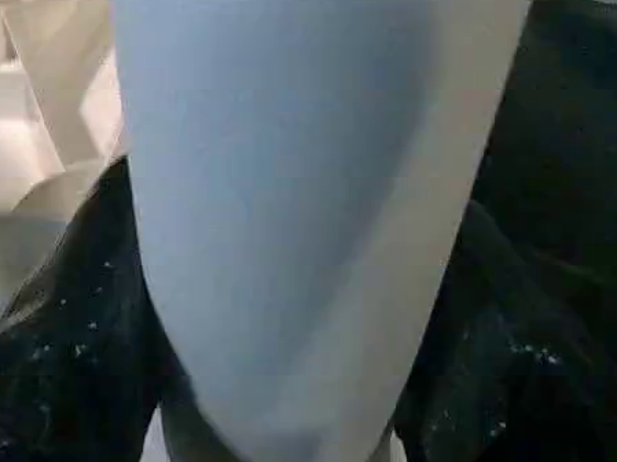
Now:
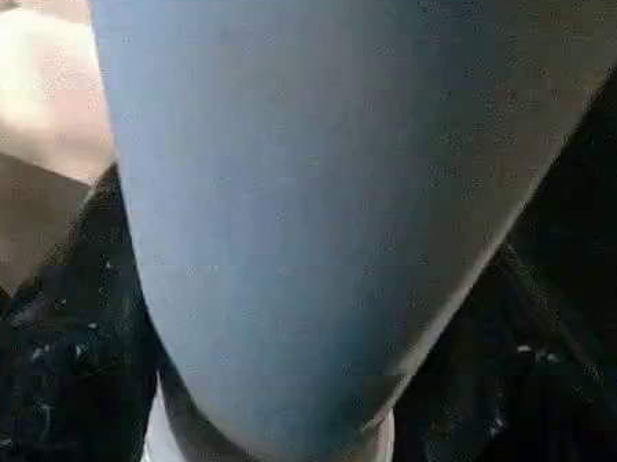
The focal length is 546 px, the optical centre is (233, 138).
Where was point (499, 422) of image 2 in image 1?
on the gripper
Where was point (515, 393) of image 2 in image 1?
on the gripper
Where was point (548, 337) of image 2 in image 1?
on the gripper
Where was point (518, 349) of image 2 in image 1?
on the gripper
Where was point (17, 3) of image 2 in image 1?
out of view
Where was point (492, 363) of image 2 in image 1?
on the gripper
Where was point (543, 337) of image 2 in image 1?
on the gripper
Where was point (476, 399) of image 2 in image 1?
on the gripper
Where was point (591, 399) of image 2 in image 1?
on the gripper
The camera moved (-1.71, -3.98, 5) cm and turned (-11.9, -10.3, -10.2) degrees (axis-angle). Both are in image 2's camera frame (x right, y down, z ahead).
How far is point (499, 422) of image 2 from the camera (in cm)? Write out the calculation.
In image 1: it moves with the camera, so can't triangulate
Depth ≈ 6.2 cm
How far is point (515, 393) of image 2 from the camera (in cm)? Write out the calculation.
In image 1: it moves with the camera, so can't triangulate
Depth ≈ 6.1 cm
